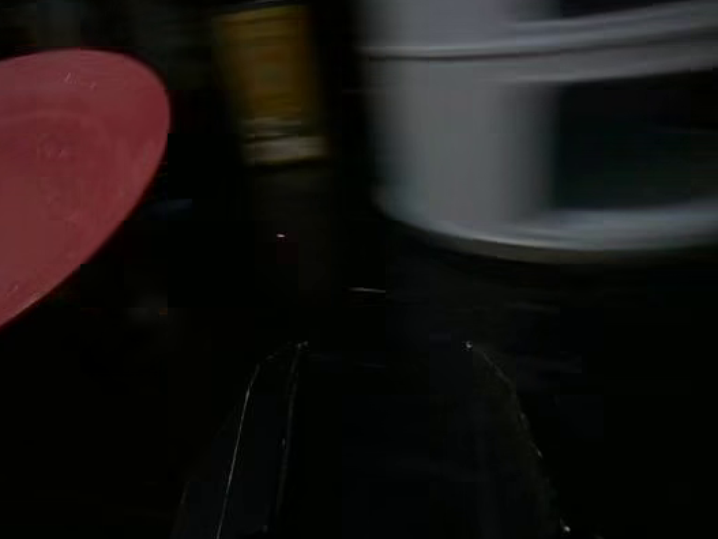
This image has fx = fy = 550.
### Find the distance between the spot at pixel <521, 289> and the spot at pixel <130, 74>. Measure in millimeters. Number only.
230

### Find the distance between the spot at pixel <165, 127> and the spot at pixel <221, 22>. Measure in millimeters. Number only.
222

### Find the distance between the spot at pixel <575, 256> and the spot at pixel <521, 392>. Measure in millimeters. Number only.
239

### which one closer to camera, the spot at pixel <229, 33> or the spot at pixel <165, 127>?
spot at pixel <165, 127>

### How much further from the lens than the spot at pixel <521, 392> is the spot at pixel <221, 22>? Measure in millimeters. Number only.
341

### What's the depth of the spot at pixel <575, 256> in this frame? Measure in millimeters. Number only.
303

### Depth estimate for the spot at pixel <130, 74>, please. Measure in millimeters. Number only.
277

